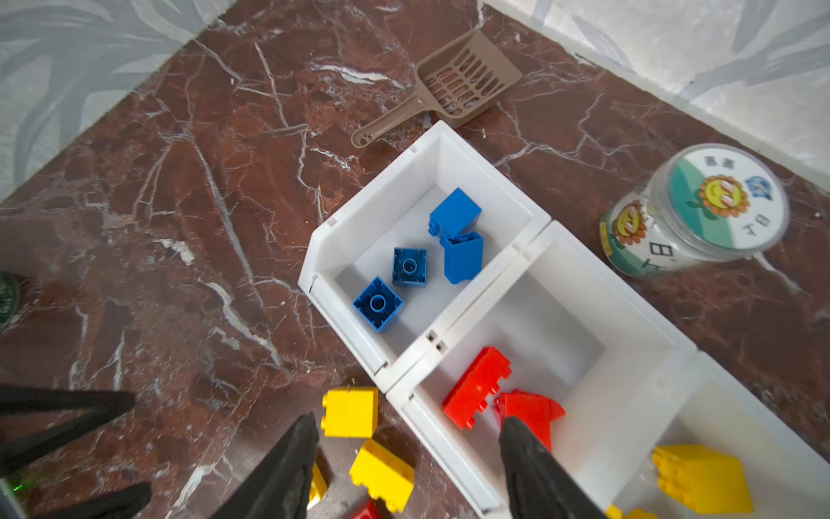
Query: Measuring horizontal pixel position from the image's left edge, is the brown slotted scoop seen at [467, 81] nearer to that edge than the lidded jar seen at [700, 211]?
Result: Yes
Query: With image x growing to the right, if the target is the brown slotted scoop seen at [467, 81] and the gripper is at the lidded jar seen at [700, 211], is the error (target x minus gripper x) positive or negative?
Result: Negative
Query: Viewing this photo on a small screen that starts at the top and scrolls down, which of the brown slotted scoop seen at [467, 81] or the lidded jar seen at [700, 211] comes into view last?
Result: The lidded jar
